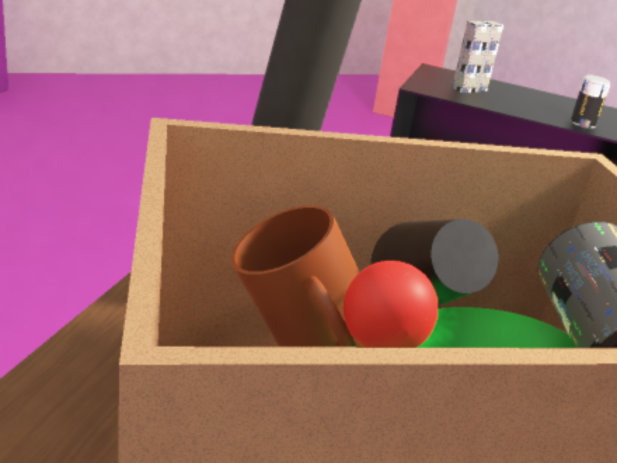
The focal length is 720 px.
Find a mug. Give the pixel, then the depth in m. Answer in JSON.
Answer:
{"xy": [299, 278], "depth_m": 0.493}

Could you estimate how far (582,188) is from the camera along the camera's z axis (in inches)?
25.48

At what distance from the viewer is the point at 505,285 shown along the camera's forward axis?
2.261ft

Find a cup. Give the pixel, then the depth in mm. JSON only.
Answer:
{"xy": [442, 254], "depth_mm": 523}

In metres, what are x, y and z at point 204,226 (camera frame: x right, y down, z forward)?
(-0.087, -0.004, 0.612)

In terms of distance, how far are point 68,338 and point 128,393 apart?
1.233 feet

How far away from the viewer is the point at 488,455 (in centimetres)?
37.7

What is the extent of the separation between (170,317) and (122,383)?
336mm

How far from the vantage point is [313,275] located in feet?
1.627

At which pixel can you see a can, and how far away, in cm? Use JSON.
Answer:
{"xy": [610, 292], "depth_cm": 47.8}

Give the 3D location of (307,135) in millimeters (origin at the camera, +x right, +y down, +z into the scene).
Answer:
(0, -78, 585)

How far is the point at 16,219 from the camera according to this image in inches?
88.20

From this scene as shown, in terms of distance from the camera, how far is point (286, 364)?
327 millimetres

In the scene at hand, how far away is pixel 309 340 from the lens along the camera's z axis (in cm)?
52.1

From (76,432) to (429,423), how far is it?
327 mm

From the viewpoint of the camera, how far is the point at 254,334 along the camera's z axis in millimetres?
674
